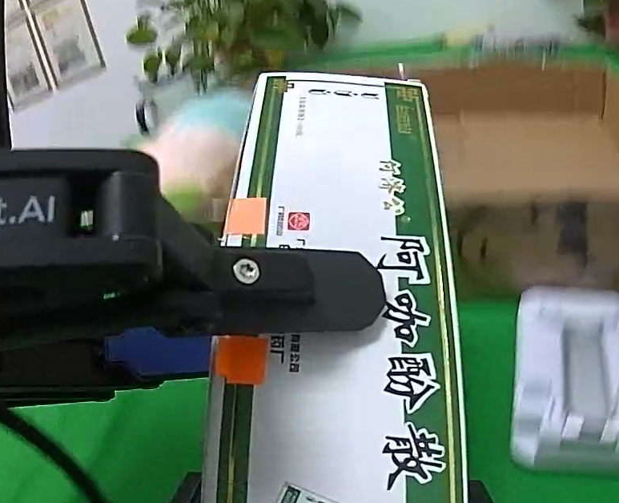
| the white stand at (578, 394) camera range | 7 in |
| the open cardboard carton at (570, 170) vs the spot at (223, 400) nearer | the spot at (223, 400) |
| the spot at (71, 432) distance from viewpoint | 9 in |
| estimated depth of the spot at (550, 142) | 17 in |
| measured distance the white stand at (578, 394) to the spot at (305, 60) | 47 in |
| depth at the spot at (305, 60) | 49 in |
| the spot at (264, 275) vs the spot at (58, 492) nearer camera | the spot at (264, 275) |
